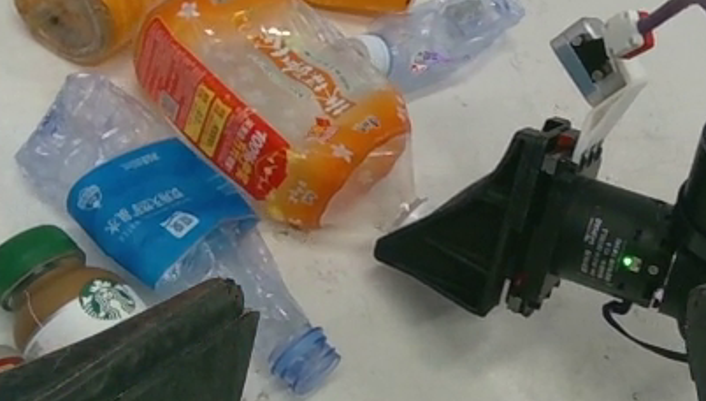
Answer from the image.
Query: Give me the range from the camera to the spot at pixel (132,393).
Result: 10.8 cm.
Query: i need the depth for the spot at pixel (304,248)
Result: 46.1 cm.
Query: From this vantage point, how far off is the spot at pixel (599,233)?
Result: 36.7 cm.
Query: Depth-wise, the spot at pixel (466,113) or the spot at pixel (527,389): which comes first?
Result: The spot at pixel (527,389).
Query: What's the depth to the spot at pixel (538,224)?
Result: 37.5 cm.
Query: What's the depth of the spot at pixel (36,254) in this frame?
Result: 36.1 cm.
